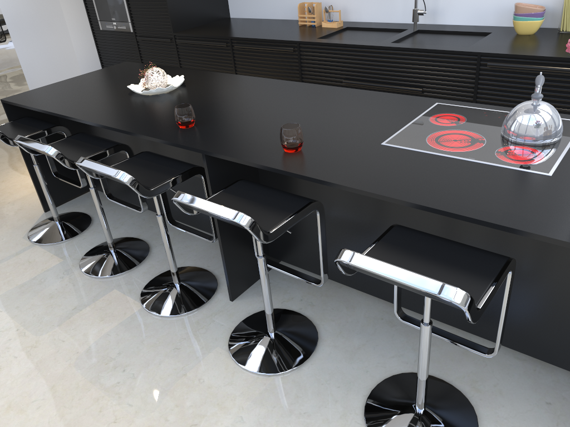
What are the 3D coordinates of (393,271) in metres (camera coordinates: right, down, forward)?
(0.29, 0.15, 1.31)

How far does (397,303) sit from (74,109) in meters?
2.12

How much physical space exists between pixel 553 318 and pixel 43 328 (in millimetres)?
2347

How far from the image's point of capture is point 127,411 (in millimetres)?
2035

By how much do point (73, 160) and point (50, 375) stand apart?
3.39 feet

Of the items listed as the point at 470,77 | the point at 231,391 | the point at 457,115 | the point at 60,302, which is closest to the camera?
the point at 231,391

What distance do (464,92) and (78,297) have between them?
275cm

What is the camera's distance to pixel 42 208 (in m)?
3.71

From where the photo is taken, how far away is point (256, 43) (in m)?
4.24

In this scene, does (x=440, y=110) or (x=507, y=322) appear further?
(x=440, y=110)

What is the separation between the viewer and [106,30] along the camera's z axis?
17.9 ft

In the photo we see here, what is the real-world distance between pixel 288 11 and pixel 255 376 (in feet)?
12.6

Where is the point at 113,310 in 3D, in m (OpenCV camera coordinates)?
(-0.90, 0.51, 2.60)

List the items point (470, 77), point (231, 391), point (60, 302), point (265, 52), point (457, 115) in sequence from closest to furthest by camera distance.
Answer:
point (231, 391), point (457, 115), point (60, 302), point (470, 77), point (265, 52)

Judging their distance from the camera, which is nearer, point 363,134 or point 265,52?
point 363,134

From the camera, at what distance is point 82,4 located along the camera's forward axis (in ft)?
17.9

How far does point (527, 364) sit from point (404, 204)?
3.29 feet

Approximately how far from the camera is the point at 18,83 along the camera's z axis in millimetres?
7326

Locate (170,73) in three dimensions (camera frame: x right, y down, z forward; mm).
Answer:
(-794, -971, 3412)

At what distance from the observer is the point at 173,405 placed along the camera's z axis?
2.04m

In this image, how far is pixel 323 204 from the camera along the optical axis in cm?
230

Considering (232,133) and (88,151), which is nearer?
(232,133)

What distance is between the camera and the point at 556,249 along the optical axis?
5.61 feet
